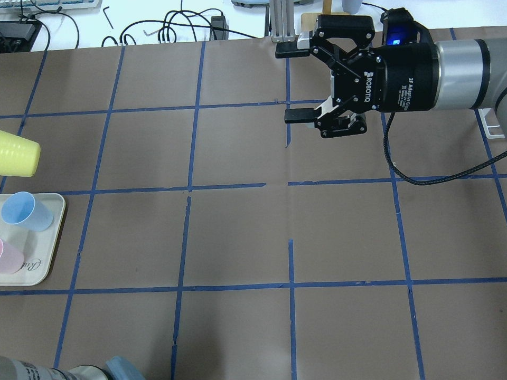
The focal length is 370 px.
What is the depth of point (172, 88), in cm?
102.9
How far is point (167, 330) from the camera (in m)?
0.76
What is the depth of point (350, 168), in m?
0.90
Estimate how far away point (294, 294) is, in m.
0.77
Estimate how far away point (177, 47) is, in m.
1.09
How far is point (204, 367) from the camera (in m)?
0.73
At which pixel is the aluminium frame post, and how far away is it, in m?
(282, 11), 0.973 m
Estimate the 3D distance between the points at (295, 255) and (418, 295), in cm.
26.8
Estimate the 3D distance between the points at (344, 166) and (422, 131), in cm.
21.9
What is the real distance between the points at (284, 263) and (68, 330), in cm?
47.1
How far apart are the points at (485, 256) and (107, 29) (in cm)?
130.7
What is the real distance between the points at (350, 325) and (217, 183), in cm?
44.1
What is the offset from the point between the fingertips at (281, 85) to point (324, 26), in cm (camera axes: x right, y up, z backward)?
4.3, 3.9, 7.0
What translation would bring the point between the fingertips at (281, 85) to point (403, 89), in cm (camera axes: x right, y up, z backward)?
13.1, -1.7, 4.5
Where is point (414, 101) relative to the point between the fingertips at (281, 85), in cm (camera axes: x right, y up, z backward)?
14.6, -2.8, 3.6
